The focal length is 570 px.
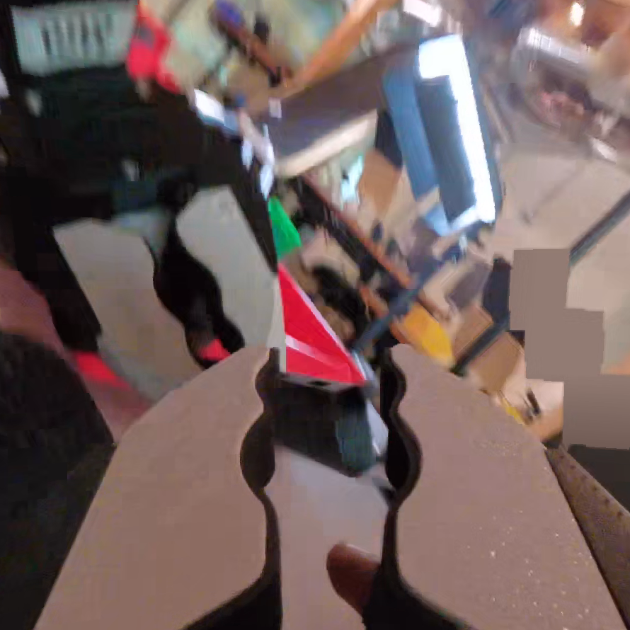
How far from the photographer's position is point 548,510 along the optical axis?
3.10 inches

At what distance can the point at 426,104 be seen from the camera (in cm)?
91.1

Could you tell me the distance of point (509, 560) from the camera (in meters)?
0.071

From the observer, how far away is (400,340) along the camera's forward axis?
2397 mm

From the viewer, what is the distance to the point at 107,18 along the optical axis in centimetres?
20.6

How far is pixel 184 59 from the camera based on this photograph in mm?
5256
